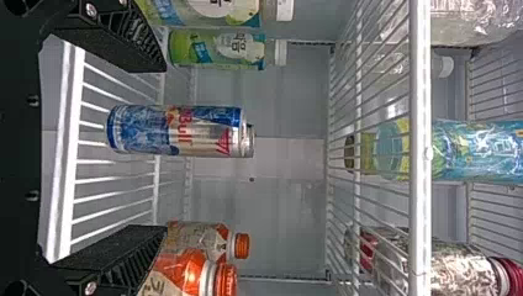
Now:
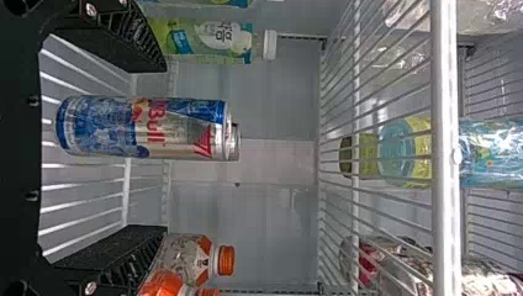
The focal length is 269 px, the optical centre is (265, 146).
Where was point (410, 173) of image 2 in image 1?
[398, 168]
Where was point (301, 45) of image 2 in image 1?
[311, 49]
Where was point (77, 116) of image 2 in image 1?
[122, 122]
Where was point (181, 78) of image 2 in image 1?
[201, 82]
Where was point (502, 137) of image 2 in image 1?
[481, 137]
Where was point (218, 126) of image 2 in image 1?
[235, 129]
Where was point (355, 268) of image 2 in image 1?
[357, 253]
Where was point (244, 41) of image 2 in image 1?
[257, 50]
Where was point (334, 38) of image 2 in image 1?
[341, 44]
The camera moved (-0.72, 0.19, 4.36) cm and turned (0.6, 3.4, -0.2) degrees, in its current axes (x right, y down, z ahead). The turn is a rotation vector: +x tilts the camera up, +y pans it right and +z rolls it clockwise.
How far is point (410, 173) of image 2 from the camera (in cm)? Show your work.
Match in image 1: (398, 168)
Lens distortion: small
With the camera's turn undone = (398, 168) rotated by (-0.6, -3.4, 0.2) degrees = (379, 171)
Parallax in x = 379 - 410 = -31 px
Pixels from centre = 379 - 265 = 114 px
Depth = (focal length * move right - pixels from centre * move ahead) / parallax = (269 * (-0.72) - 114 * 4.36) / (-31) = (-193.68 - 497.04) / (-31) = -690.72 / (-31) = 22.3 cm
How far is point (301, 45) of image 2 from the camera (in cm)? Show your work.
Match in image 1: (311, 49)
Lens distortion: small
With the camera's turn undone = (311, 49) rotated by (-0.6, -3.4, 0.2) degrees = (295, 53)
Parallax in y = 53 - 45 = 8 px, too small to triangulate
Depth by eye ~ 50.7 cm
